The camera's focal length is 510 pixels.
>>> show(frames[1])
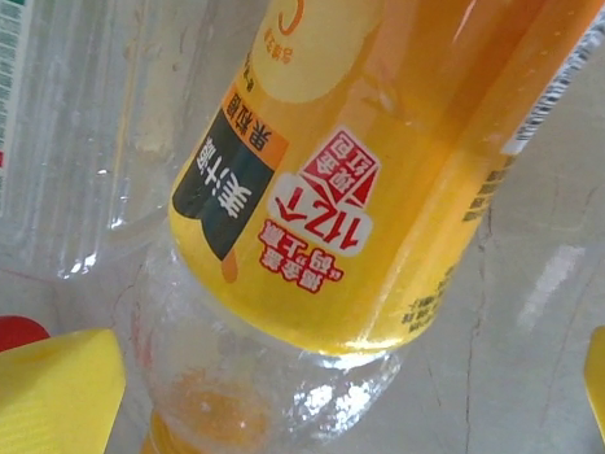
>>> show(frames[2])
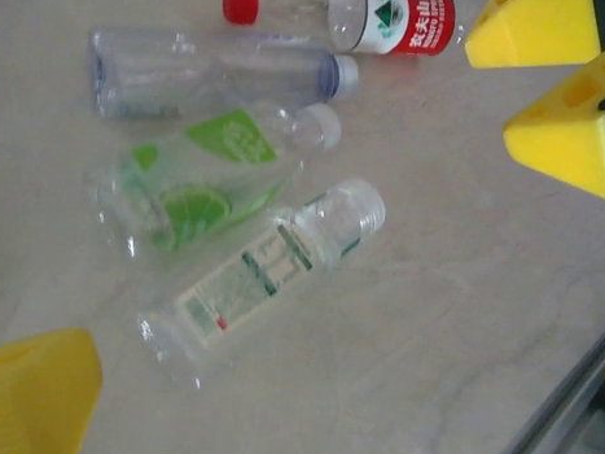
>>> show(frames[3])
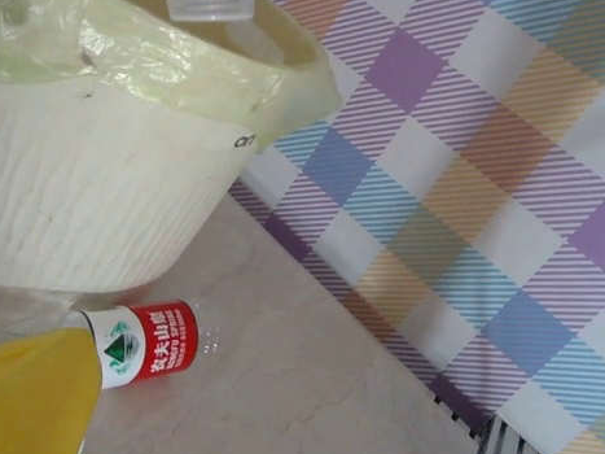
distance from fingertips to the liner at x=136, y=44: 25.8 cm
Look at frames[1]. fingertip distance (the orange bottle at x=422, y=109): 4.8 cm
